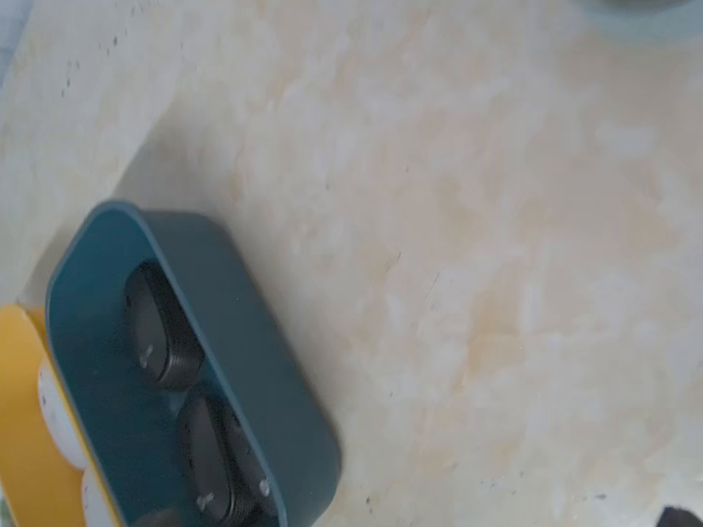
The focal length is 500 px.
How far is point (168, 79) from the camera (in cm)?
36.7
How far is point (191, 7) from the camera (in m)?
0.348
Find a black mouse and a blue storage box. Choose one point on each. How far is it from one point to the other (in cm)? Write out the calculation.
Black mouse: at (168, 349), depth ≈ 34.7 cm
Blue storage box: at (124, 411), depth ≈ 36.3 cm
Difference in the image plane ≈ 6.1 cm
Depth difference = 36.3 - 34.7 = 1.6 cm
Straight-line distance = sqrt(difference in the image plane^2 + depth difference^2) = sqrt(6.1^2 + 1.6^2) = 6.3 cm
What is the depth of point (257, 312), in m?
0.316
